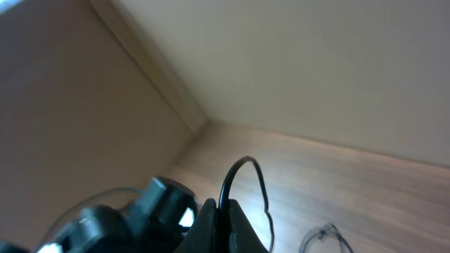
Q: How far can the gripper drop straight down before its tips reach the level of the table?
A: 53.8 centimeters
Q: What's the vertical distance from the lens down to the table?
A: 61.7 centimeters
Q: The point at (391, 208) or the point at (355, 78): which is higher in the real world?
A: The point at (355, 78)
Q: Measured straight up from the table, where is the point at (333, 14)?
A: 40.5 centimeters
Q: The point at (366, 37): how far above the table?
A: 35.0 centimeters
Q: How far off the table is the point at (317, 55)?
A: 31.8 centimeters
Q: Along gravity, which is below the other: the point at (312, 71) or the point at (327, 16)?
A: The point at (312, 71)
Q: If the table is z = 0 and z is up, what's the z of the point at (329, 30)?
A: 37.3 centimeters
